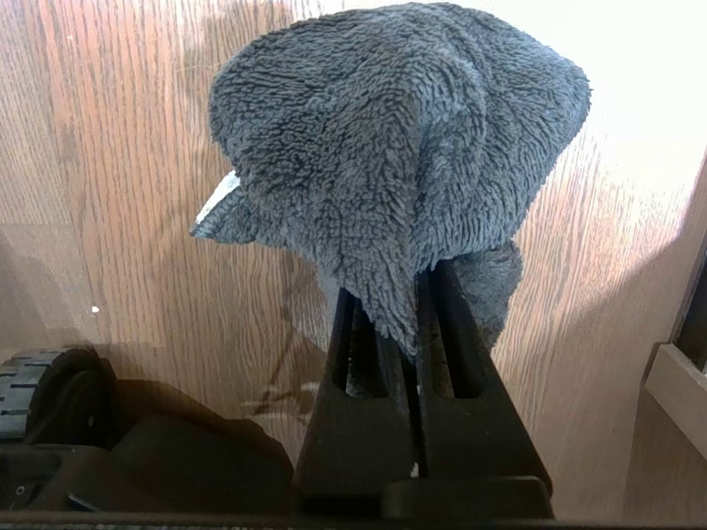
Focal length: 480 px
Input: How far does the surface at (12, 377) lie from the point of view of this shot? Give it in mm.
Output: 452 mm.
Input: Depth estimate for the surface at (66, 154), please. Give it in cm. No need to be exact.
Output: 46 cm.
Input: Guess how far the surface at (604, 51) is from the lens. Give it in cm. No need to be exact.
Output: 43 cm.
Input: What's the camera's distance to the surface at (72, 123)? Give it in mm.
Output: 444 mm.
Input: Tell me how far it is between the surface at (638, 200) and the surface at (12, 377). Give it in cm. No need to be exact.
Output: 65 cm.
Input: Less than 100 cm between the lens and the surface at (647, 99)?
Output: Yes.
